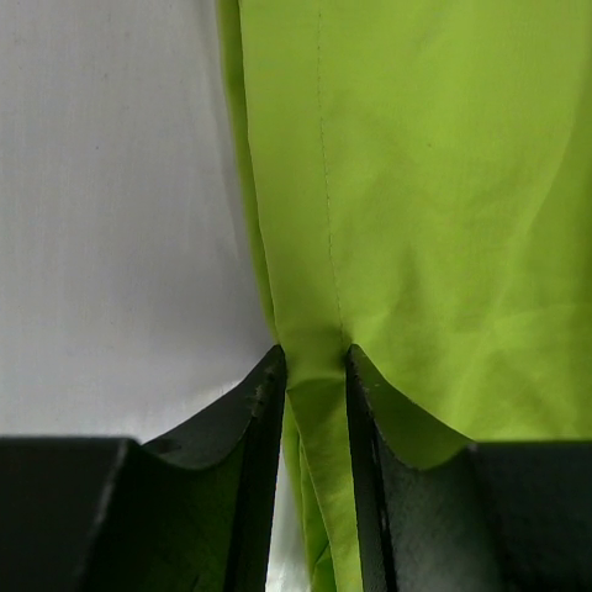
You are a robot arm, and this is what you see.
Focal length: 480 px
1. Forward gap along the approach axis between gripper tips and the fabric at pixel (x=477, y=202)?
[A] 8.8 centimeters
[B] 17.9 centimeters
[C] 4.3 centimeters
[C]
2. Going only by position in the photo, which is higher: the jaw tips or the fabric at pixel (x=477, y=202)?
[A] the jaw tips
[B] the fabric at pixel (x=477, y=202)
[B]
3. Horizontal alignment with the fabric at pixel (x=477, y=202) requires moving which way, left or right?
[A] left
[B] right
[B]
